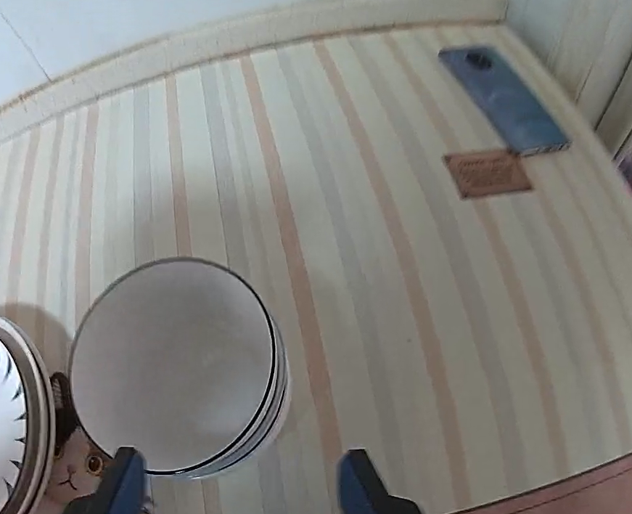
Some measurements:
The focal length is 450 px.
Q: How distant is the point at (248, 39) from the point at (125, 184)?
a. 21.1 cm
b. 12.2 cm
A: a
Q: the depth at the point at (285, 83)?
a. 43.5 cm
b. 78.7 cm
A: a
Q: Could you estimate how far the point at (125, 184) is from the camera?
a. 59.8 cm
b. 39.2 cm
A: b
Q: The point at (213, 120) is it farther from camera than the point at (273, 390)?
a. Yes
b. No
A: a
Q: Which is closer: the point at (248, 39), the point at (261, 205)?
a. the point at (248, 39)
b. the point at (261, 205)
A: b
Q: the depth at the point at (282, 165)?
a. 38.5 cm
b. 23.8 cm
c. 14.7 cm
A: a
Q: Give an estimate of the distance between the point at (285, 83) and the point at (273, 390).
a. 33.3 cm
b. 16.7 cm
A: a
